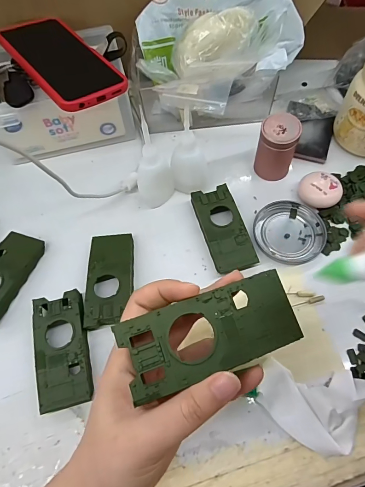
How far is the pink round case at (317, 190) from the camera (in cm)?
38.1
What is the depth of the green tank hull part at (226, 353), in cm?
18.6
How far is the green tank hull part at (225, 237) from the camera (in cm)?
36.4
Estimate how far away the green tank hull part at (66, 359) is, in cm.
30.7
